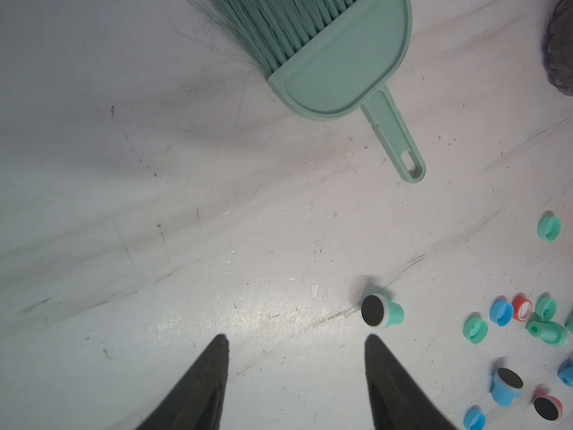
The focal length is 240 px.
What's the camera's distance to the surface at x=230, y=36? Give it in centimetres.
15.3

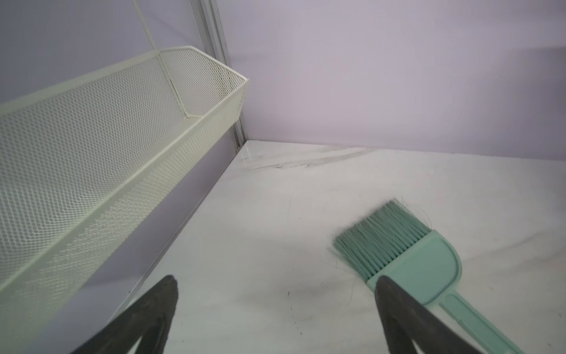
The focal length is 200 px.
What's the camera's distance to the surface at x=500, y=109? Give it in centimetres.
33.5

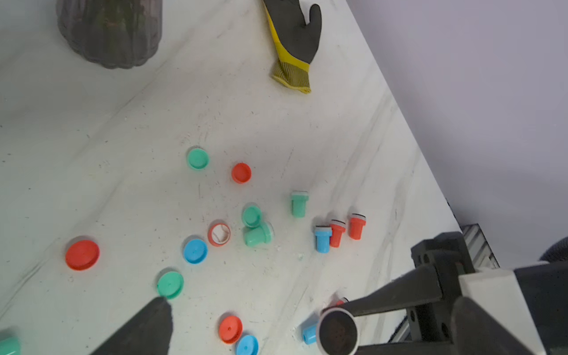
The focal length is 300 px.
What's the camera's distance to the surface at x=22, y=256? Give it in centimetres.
30.6

